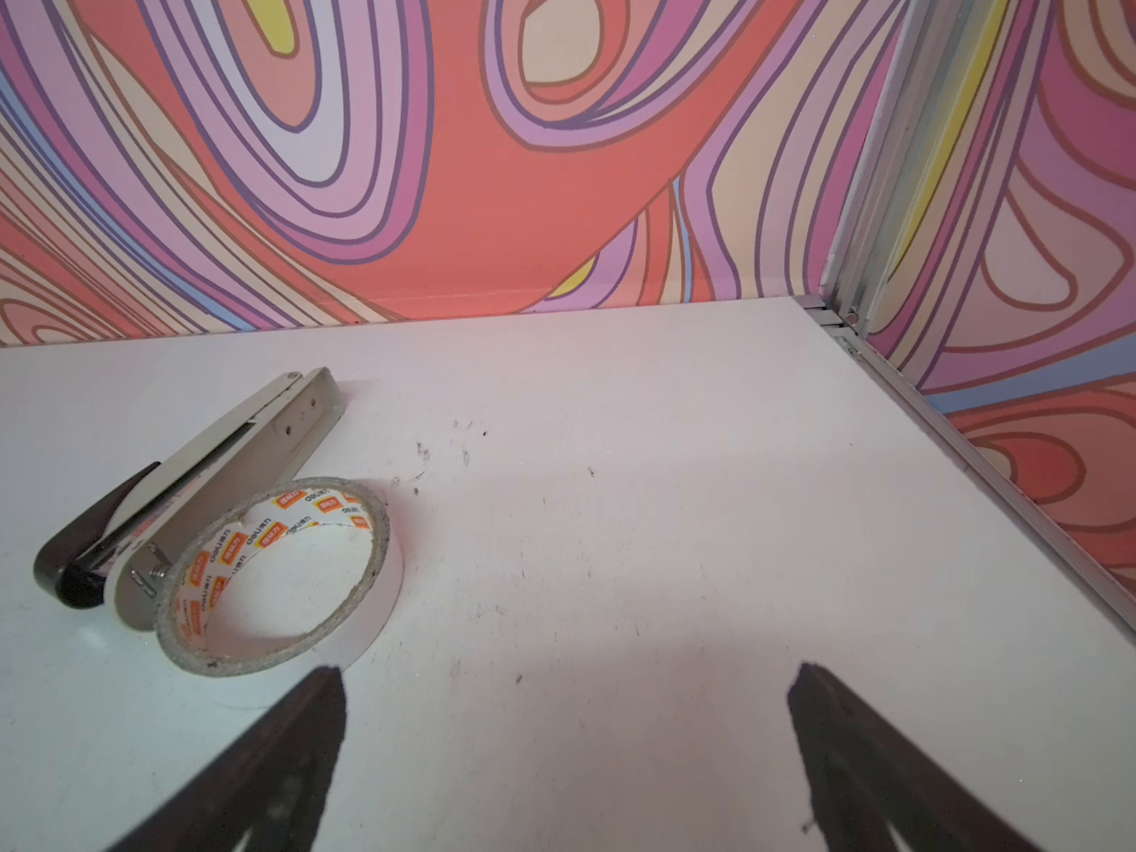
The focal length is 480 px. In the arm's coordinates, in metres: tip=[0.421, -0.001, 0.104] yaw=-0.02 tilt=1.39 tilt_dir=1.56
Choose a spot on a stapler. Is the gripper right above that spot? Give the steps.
Stapler: pixel (197, 481)
Spot straight below the gripper: (563, 847)
Error right in the image ≈ -0.165 m
Error up in the image ≈ 0.116 m
Image right, in the arm's axes = (cos(yaw), sin(yaw)) = (cos(-0.02), sin(-0.02)) = (1.000, -0.020)
Image up, in the arm's axes = (-sin(yaw), cos(yaw)) = (0.020, 1.000)
Move = error right × image right + error up × image up = -0.165 × (1.000, -0.020) + 0.116 × (0.020, 1.000) = (-0.163, 0.119) m
Target = tip + move = (0.421, -0.001) + (-0.163, 0.119) = (0.258, 0.118) m
Distance to move = √((-0.163)² + 0.119²) = 0.202 m
Lined up (within 0.02 m)? 0.202 ≥ 0.02, so no
